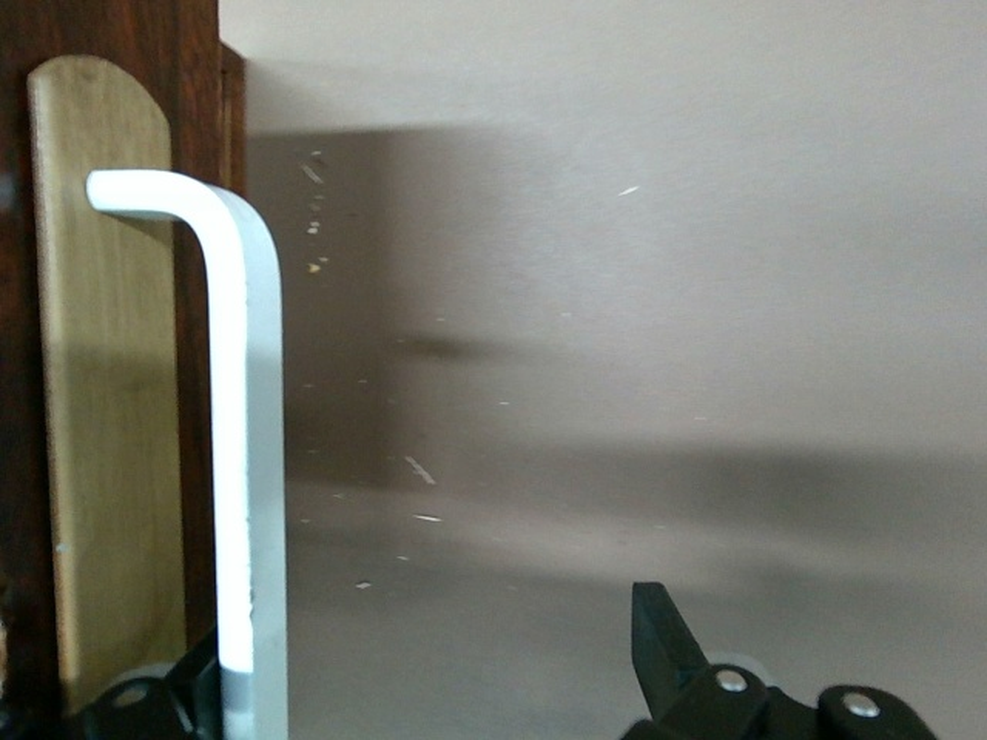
left or right of the gripper, the handle @ (245, 463)?
left

